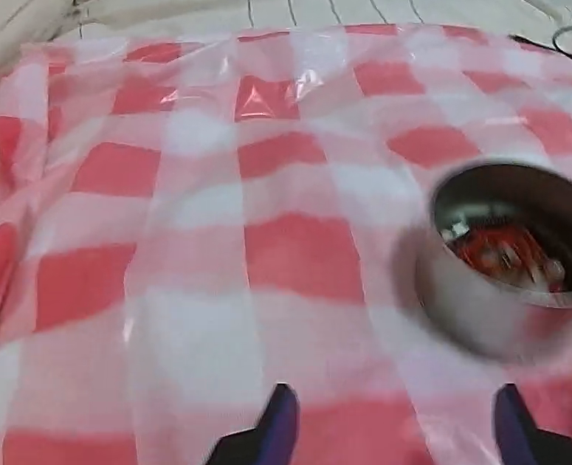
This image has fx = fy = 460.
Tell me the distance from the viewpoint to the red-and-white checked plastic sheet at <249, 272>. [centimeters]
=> 19.9 cm
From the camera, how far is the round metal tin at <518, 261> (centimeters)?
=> 21.6 cm
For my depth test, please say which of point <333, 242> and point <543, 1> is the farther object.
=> point <543, 1>
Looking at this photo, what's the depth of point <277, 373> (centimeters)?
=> 15.8 cm
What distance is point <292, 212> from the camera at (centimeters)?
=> 24.2 cm
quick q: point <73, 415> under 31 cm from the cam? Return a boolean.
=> true
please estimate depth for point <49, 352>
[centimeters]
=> 17.3 cm
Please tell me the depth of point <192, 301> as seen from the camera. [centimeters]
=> 18.2 cm
